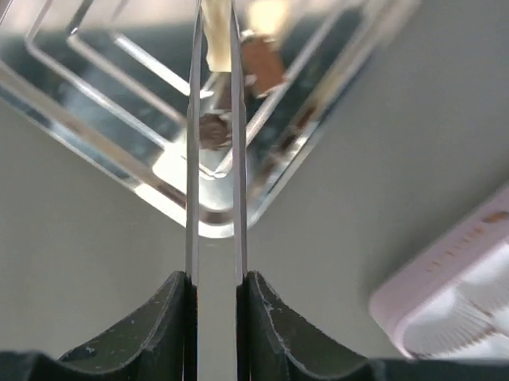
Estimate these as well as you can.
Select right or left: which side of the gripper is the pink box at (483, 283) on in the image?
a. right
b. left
a

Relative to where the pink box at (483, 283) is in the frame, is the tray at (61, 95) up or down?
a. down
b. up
b

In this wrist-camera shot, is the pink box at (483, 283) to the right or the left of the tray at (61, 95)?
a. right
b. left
a

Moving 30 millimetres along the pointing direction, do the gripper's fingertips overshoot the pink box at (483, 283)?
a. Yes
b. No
b

